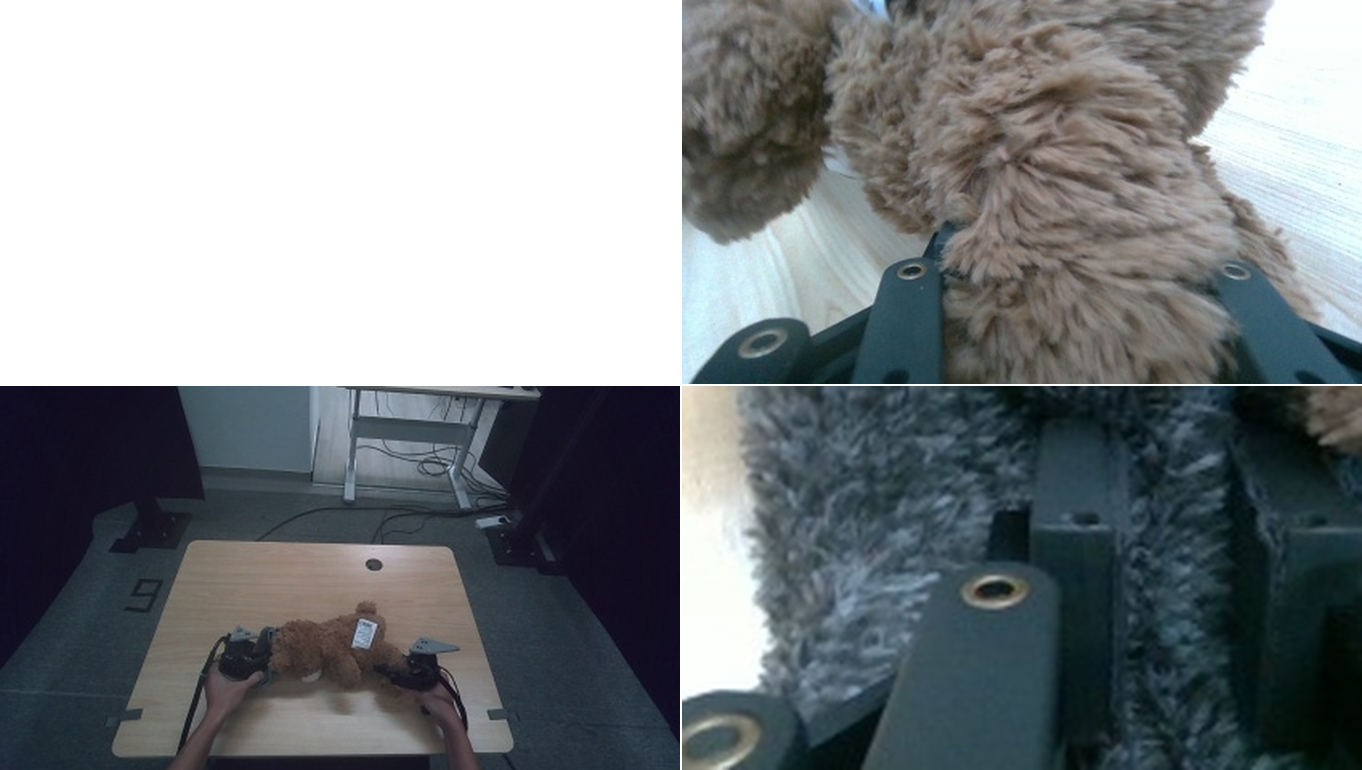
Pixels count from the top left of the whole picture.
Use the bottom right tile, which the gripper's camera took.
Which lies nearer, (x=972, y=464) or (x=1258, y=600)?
(x=1258, y=600)

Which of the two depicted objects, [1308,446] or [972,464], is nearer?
[1308,446]

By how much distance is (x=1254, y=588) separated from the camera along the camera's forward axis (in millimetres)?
85

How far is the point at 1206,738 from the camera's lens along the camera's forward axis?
0.303ft

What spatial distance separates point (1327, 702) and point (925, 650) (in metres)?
0.04

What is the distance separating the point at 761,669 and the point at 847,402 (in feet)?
0.12

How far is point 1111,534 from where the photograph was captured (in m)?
0.08

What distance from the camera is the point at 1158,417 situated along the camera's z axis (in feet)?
0.32

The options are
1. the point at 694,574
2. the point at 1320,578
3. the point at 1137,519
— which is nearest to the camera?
the point at 1320,578

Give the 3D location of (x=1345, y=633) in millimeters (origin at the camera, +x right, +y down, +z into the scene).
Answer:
(32, 6, 77)

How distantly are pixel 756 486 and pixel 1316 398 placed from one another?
7.5 centimetres

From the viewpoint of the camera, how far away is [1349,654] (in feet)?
0.25

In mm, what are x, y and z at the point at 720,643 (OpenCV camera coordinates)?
(-43, 9, 122)

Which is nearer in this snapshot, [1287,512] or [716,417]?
[1287,512]

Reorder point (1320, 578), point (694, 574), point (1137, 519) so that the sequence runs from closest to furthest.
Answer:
point (1320, 578) < point (1137, 519) < point (694, 574)

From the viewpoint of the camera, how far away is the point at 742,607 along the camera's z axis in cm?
11.7

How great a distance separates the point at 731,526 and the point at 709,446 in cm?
2.1

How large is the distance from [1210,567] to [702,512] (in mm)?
79

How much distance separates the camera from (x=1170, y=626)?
9.7cm

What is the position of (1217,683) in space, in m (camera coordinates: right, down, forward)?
(0.023, 0.012, 0.094)

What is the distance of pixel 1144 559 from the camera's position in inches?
3.90

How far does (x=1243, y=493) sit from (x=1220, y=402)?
0.047 feet

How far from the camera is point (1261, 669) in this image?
0.08 m
